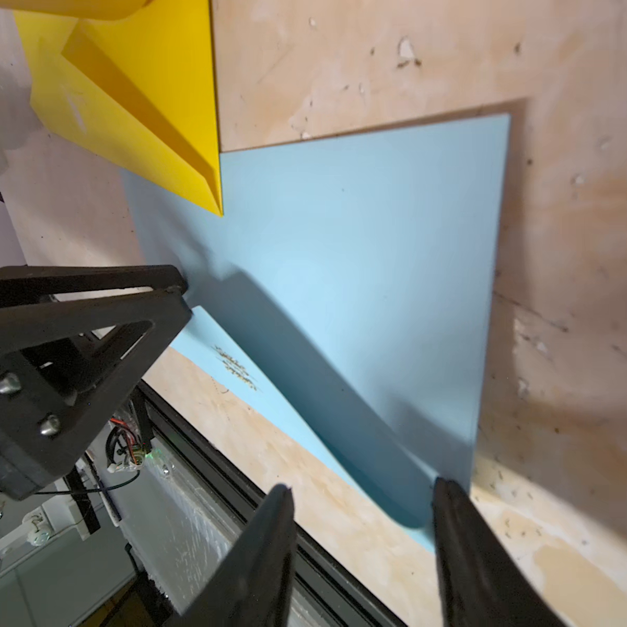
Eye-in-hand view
Is the bright yellow paper envelope leftwards compared to the claw? (Y/N) Answer: Y.
Tell me how far into the scene the bright yellow paper envelope sits, measured from the camera. Report lengths in cm. Answer: 15.9 cm.
In the gripper frame, how far must I translate up or down so I'm aligned with the bright yellow paper envelope in cm? Answer: Up 9.6 cm.
